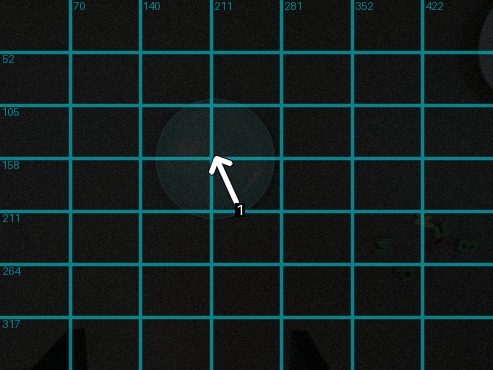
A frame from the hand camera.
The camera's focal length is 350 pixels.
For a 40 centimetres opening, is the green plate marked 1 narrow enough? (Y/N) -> Y
